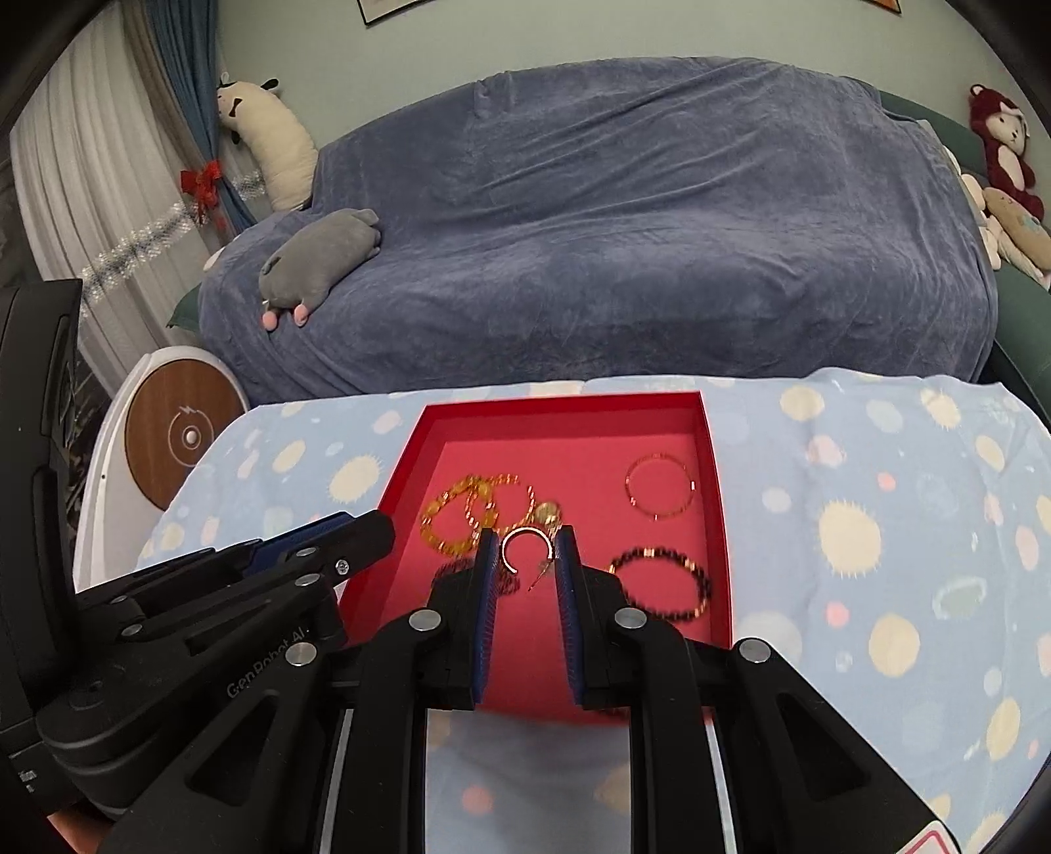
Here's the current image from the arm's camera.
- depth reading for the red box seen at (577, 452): 0.35 m
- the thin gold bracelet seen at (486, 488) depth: 0.34 m
